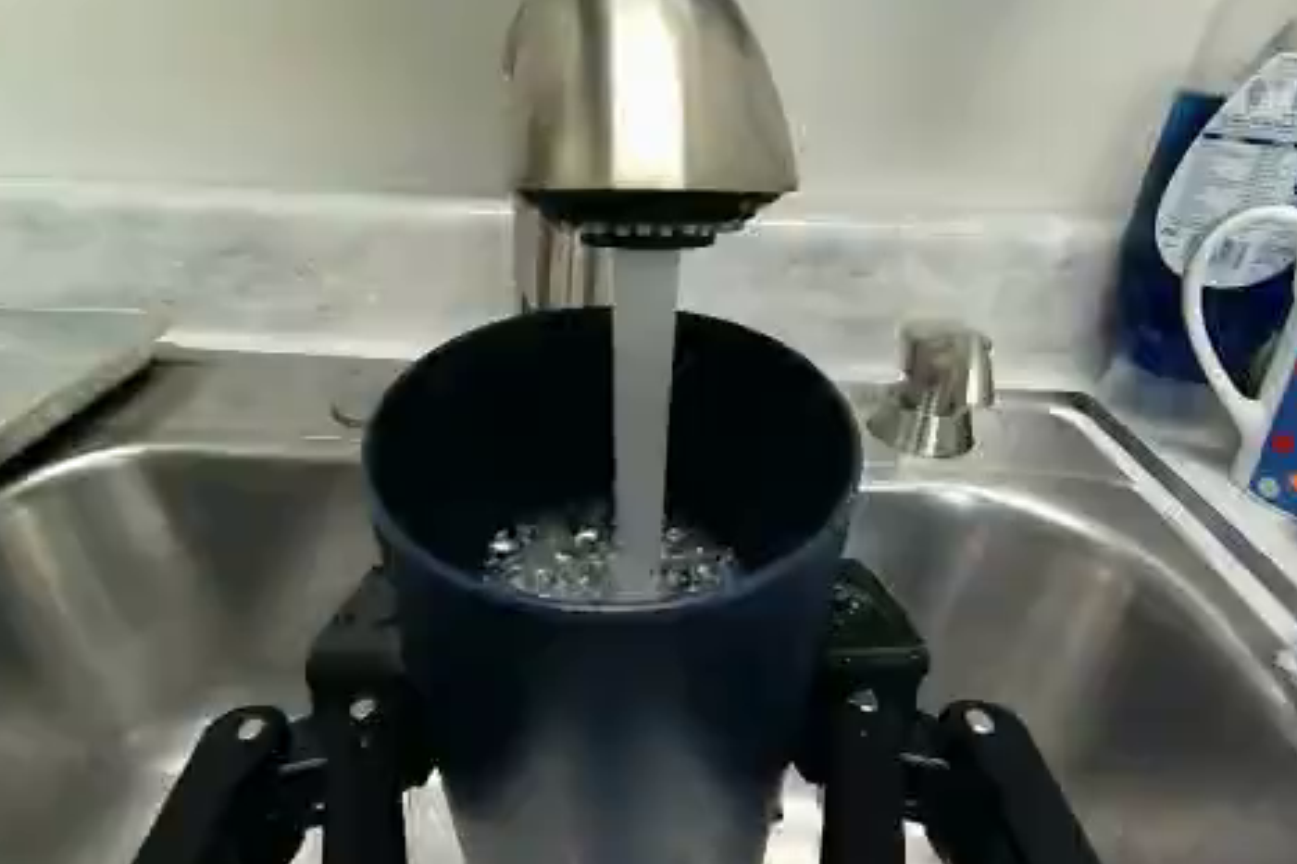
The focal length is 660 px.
Write the position of the faucet relative to the camera as x, y, z, in m, using the axes x right, y down, z forward. -> (0.162, -0.029, 0.319)
